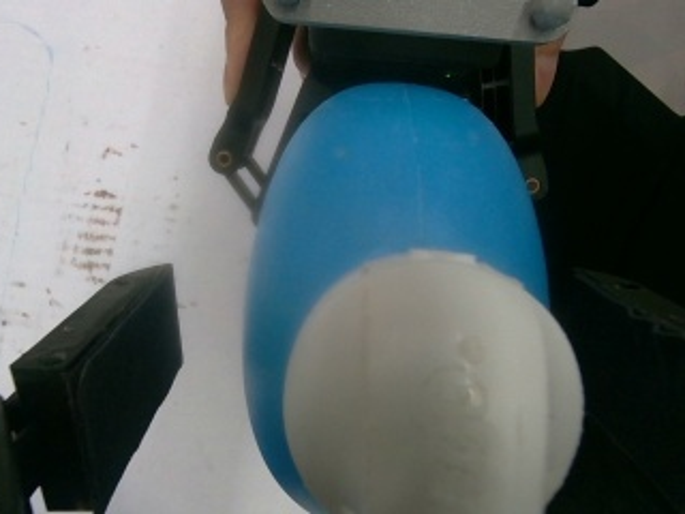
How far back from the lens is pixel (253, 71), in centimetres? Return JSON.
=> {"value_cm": 13.5}
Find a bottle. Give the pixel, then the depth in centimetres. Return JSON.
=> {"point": [401, 202], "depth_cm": 7.9}
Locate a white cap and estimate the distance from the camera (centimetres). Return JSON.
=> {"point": [433, 386], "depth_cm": 6.4}
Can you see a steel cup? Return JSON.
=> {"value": false}
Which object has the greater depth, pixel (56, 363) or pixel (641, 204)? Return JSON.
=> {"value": "pixel (641, 204)"}
